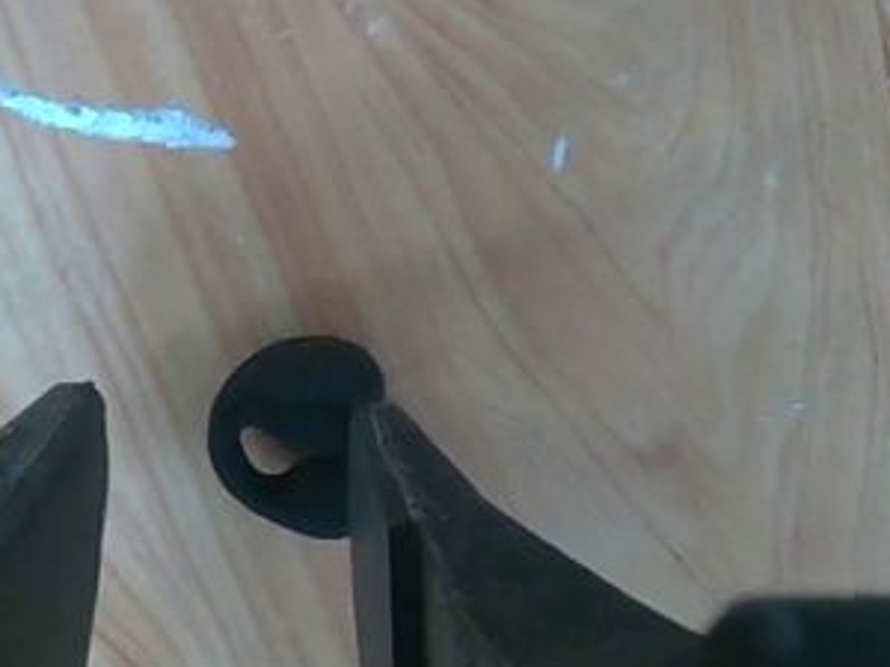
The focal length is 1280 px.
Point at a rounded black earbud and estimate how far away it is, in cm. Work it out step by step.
Position in the image: (298, 434)
Edges: (269, 521), (313, 336)
Apparent span = √((313 − 269)² + (521 − 336)²) = 190 px
Actual span ≈ 2.6 cm
Distance from the camera = focal length × actual span ÷ apparent span = 1280 × 2.6 ÷ 190 = 17.5 cm
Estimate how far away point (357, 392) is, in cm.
16.2
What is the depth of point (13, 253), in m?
0.16
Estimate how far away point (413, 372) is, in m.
0.16
